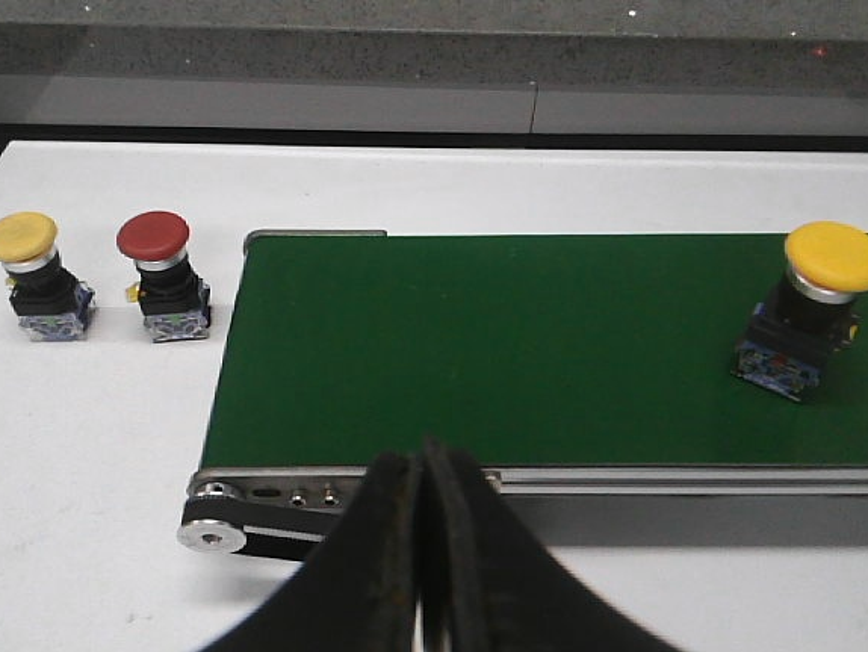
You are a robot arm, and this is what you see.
Which of the yellow button at (830, 253) or the red button at (155, 235) could be slid left, as the camera sees it, without getting any closer to the other?

the red button

If a card slides sideways across the lens and the yellow button at (830, 253) is still visible after the red button at (155, 235) is hidden, which side did the card come from, right or left?

left

